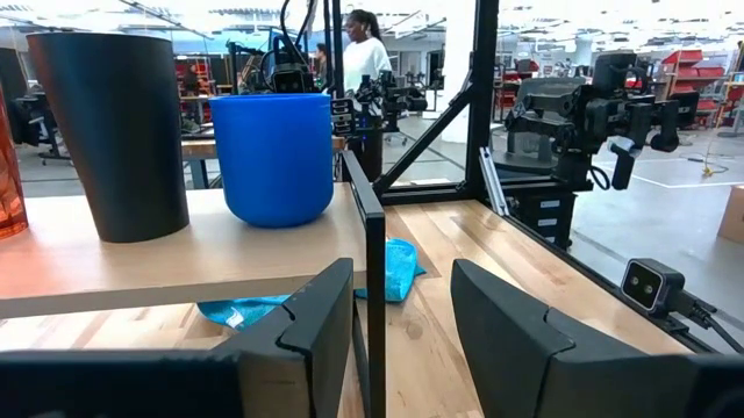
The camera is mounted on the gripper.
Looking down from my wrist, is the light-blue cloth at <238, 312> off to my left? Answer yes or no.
yes

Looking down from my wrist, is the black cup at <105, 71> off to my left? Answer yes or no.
yes

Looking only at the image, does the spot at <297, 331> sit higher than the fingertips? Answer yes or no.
no

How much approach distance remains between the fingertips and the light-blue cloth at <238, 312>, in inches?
9.4 in

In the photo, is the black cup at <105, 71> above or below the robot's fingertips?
above

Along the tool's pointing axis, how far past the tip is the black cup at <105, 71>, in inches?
5.2 in

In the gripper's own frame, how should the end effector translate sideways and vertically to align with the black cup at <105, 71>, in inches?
left by 6.5 in / up by 2.3 in

